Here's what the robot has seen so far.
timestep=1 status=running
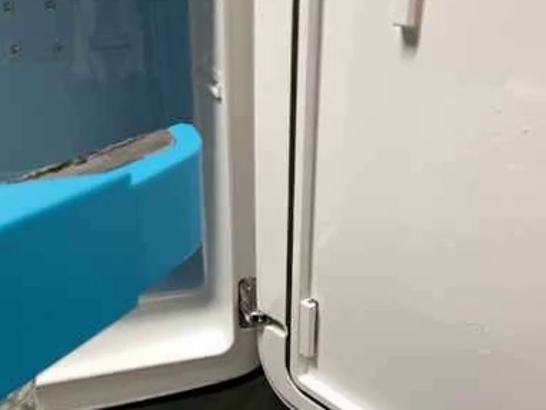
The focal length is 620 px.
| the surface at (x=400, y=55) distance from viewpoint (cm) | 25.7 |
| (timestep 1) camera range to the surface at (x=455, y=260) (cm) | 25.8 |
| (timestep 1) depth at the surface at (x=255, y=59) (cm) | 31.8 |
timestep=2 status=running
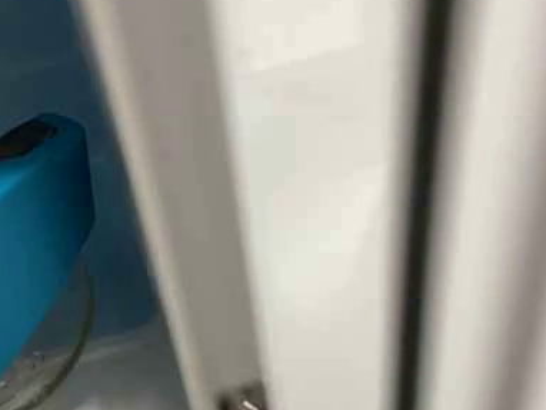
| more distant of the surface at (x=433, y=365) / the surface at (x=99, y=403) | surface at (x=99, y=403) |
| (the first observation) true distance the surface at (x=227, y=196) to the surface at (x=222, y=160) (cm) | 2.1 |
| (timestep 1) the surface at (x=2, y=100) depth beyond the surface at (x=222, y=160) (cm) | 13.3 |
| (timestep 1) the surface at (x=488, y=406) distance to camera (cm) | 26.2 |
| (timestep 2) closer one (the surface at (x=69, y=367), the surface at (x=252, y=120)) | surface at (x=252, y=120) |
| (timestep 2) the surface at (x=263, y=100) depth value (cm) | 7.7 |
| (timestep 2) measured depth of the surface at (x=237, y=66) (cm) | 7.8 |
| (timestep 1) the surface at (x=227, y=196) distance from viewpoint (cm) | 35.4 |
